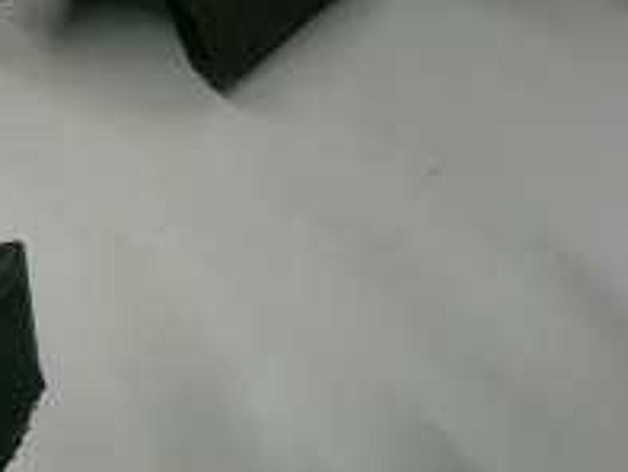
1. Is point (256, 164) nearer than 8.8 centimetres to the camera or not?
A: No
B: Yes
A
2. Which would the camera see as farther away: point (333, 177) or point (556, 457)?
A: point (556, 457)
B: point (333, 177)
B
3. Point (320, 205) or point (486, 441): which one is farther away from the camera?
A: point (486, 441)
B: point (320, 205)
B
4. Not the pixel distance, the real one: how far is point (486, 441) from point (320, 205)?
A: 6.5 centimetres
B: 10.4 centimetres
A
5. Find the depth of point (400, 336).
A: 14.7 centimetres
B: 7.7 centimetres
A
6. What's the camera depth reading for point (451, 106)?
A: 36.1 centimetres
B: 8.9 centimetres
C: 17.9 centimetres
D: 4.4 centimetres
C
